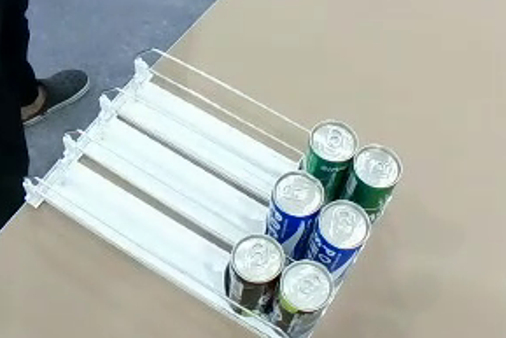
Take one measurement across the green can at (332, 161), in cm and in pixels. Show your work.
Actual size ≈ 4.9 cm
Endpoints: (305, 155), (351, 166)
Size in pixels = sqrt((351 - 305)^2 + (166 - 155)^2) = 47 px
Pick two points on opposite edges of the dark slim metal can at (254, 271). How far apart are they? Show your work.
Actual size ≈ 5.0 cm
Endpoints: (228, 262), (277, 279)
Size in pixels = sqrt((277 - 228)^2 + (279 - 262)^2) = 52 px
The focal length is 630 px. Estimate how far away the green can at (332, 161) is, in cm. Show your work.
Distance from the camera = focal length * actual size / size in pixels = 630 * 4.9 / 47 = 65.7 cm
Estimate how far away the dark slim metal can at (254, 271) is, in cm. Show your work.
Distance from the camera = focal length * actual size / size in pixels = 630 * 5.0 / 52 = 60.6 cm
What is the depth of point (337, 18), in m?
0.92
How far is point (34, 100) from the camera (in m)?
1.79
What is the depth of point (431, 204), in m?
0.78
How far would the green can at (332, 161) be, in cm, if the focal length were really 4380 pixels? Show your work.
Distance from the camera = focal length * actual size / size in pixels = 4380 * 4.9 / 47 = 456.6 cm
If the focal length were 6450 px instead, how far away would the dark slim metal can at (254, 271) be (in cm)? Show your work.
Distance from the camera = focal length * actual size / size in pixels = 6450 * 5.0 / 52 = 620.2 cm
